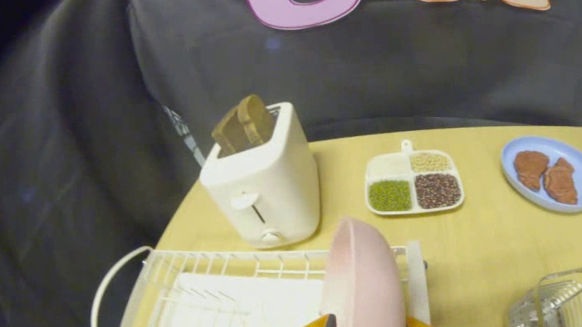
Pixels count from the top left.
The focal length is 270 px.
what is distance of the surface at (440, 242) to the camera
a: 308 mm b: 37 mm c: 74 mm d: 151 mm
a
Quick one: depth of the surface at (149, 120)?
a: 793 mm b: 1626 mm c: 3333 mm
a
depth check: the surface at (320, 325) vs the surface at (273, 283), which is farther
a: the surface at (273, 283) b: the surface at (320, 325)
a
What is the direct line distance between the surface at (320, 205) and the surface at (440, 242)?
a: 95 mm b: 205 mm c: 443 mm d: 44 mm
b
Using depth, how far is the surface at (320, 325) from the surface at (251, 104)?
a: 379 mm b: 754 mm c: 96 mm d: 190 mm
a
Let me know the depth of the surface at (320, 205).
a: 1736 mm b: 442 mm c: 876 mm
b
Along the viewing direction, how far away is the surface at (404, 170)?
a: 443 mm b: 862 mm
a
